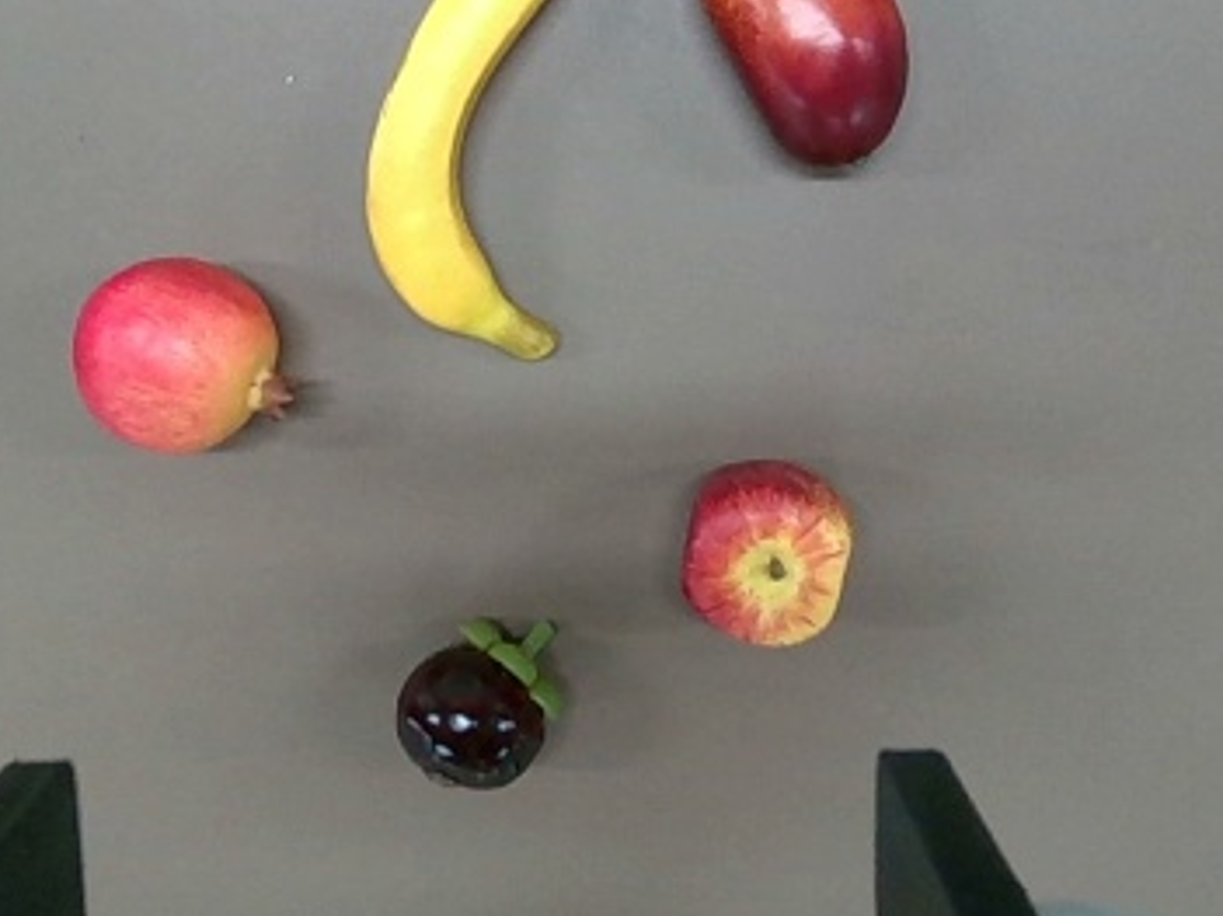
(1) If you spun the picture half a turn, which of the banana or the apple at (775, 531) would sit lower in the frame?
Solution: the banana
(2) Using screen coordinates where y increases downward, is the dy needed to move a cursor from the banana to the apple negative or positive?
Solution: positive
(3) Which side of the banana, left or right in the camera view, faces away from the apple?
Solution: left
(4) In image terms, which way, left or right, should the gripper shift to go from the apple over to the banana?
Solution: left
